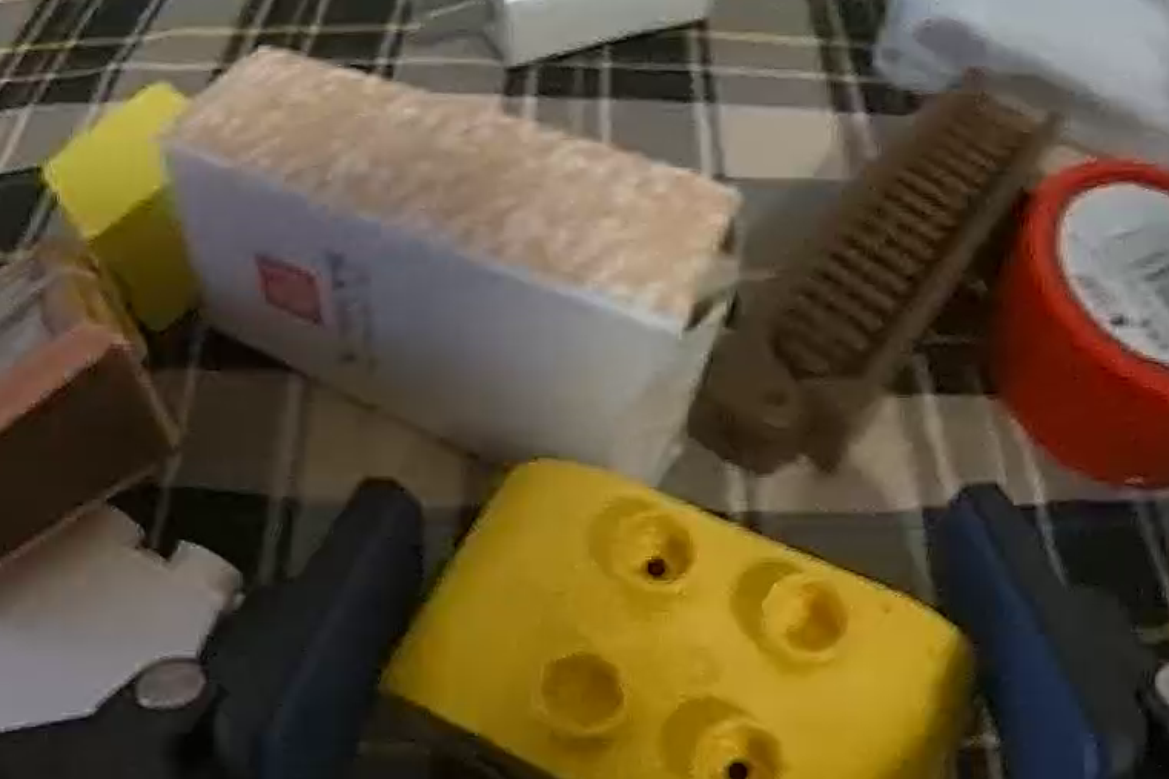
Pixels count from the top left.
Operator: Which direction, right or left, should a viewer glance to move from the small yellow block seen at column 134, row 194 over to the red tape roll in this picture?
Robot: right
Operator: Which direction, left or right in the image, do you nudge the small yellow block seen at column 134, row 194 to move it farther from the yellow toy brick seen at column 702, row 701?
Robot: left
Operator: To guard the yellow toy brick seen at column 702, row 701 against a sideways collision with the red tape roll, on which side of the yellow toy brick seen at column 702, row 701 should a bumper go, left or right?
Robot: right
